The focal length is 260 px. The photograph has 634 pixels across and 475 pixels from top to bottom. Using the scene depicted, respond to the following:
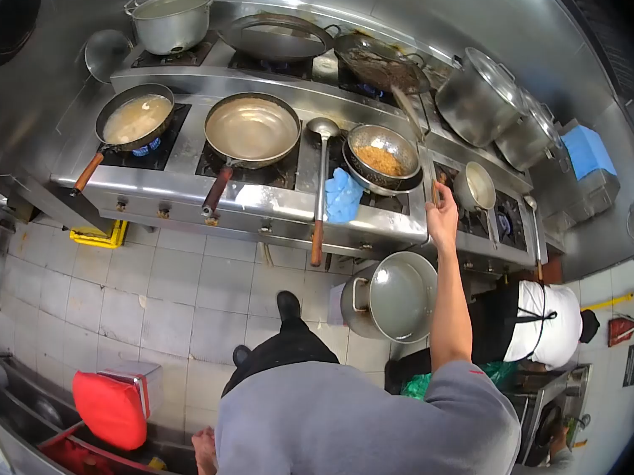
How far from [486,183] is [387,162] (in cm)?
48.4

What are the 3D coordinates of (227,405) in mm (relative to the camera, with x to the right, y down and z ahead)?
(-164, 324, 398)

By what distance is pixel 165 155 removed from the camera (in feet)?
2.20

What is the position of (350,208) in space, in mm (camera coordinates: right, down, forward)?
(100, -87, 763)

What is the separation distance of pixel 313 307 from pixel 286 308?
163 mm

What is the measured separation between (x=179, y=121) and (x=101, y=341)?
1.24 metres

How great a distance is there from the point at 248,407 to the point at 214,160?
655mm

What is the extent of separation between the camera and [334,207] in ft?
2.46

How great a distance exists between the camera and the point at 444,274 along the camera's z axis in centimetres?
45.7

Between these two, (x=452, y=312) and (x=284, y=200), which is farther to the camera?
(x=284, y=200)

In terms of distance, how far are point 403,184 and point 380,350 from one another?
1095mm

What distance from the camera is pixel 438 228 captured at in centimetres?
48.1

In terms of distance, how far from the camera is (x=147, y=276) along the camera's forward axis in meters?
1.20

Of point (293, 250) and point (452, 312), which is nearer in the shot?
point (452, 312)

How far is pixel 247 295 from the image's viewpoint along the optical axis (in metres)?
1.37

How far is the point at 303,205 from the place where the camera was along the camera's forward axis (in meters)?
0.76

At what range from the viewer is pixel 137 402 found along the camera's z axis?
69.2 cm

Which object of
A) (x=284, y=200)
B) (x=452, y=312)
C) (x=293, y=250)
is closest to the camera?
(x=452, y=312)

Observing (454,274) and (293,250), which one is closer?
(454,274)

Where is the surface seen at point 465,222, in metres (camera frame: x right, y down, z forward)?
(0.602, -0.064, 0.919)

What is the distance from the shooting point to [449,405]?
0.21 m

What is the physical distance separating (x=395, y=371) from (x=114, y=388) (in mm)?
1444

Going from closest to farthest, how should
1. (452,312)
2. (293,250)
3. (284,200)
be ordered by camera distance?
(452,312) → (284,200) → (293,250)
